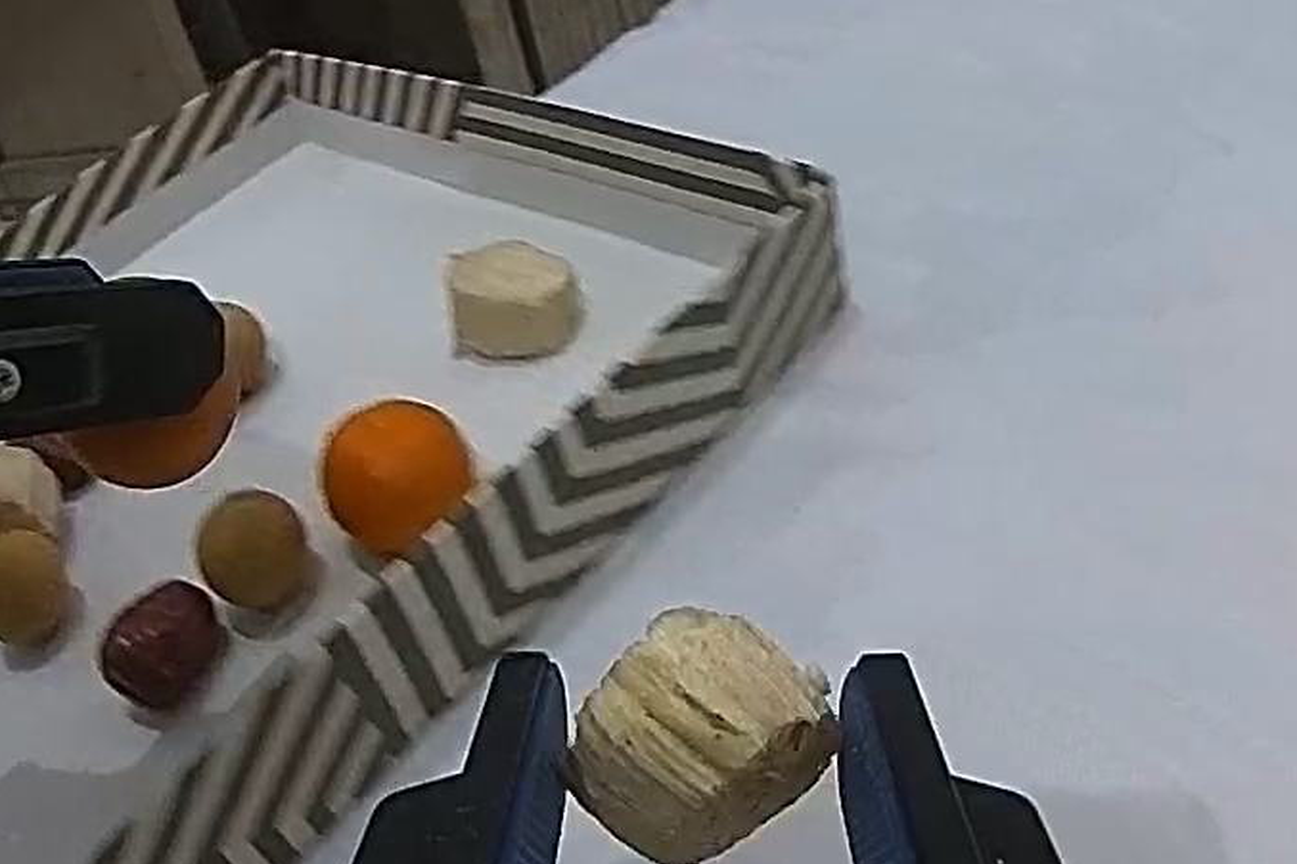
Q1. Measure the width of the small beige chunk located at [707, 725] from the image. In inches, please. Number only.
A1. 0.9

